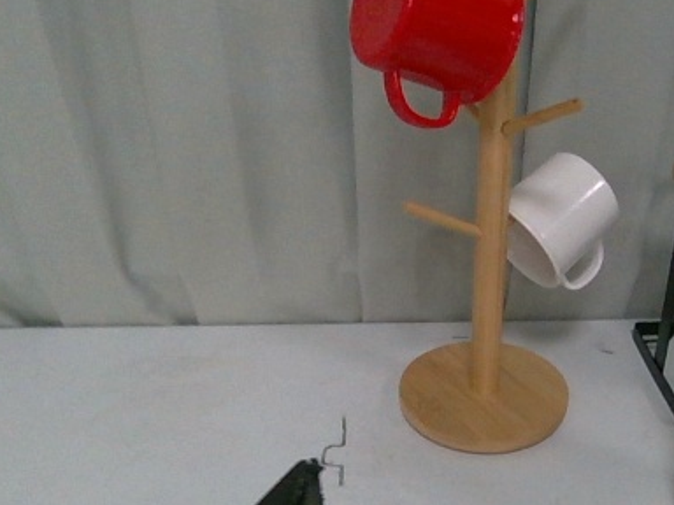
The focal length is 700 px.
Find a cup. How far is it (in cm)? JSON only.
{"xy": [436, 20], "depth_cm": 33.9}
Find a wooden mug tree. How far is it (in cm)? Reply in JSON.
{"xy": [483, 395], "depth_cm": 51.2}
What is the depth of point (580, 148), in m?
0.51
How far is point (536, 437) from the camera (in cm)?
47.7
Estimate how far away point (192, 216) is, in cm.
53.1
